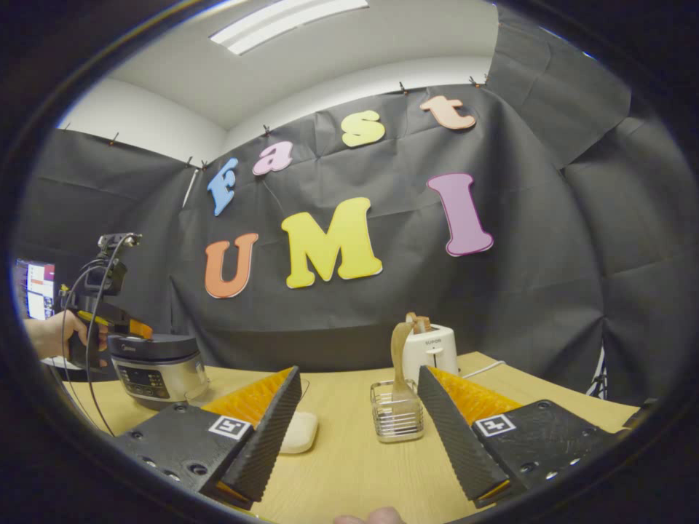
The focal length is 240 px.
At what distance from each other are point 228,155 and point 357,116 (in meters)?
0.839

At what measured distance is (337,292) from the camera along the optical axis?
0.783m

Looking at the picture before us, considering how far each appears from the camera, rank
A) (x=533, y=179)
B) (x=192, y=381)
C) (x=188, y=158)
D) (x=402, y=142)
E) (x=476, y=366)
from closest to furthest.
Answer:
(x=192, y=381)
(x=476, y=366)
(x=533, y=179)
(x=402, y=142)
(x=188, y=158)

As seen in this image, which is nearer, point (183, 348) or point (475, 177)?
point (183, 348)

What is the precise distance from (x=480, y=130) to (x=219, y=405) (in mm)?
1124

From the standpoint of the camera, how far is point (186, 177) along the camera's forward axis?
117.4 cm

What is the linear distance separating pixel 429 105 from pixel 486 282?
96.0 centimetres

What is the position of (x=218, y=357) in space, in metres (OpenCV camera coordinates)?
(-0.614, 0.496, 0.868)

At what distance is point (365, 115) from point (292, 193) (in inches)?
23.57

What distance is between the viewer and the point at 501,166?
2.170 feet

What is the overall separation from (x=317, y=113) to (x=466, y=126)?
31.35 inches

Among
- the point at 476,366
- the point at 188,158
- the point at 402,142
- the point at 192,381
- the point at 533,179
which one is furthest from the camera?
the point at 188,158

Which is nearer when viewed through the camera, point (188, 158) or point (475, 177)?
point (475, 177)

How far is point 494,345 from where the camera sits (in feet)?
2.043

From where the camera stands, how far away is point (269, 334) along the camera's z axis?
813mm

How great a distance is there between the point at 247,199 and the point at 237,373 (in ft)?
2.906

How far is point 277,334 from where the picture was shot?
2.645 ft

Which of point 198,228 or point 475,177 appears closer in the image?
point 475,177

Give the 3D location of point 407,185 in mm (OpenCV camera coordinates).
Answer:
(207, -318, 785)

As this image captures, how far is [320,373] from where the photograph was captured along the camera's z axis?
0.741 meters

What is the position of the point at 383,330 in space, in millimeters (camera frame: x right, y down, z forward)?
(109, 251, 720)

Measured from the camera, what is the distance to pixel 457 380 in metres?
0.113

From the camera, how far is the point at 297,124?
1.070 meters
